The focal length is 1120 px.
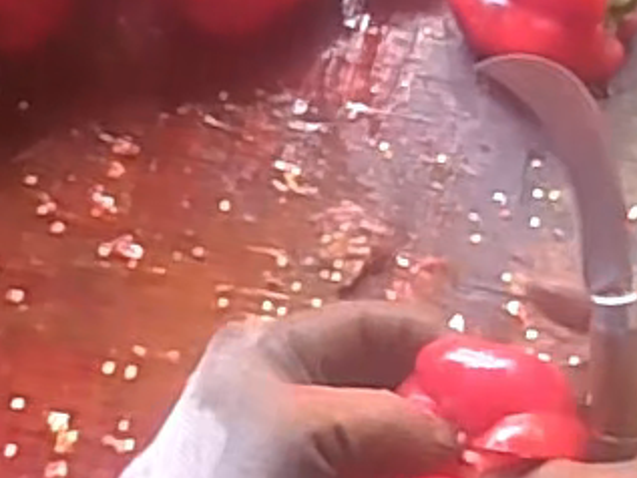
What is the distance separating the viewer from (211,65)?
56.3 centimetres

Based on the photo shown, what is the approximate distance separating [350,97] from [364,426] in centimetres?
23.2

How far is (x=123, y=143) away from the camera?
57.0 cm

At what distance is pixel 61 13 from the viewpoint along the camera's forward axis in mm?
591

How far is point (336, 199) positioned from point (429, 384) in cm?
16.0

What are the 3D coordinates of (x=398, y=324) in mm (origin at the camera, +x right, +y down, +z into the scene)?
(30, 31, 410)

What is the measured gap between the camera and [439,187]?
53.8cm

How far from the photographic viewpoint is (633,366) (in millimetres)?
376

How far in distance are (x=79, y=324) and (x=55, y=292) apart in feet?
0.070

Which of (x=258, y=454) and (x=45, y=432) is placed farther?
(x=45, y=432)

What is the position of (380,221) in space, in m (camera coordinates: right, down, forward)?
(0.030, -0.008, 0.534)

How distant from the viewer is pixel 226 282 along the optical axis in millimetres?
539

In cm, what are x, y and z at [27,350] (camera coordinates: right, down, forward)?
(-13.1, 5.1, 54.4)

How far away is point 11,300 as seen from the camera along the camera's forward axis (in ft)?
1.822

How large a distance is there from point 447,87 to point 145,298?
0.175m

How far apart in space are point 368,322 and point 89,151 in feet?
0.730

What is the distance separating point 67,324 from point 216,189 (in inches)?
3.61

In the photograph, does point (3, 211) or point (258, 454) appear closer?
point (258, 454)

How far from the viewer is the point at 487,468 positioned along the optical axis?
0.391 metres

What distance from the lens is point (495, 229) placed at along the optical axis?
526mm
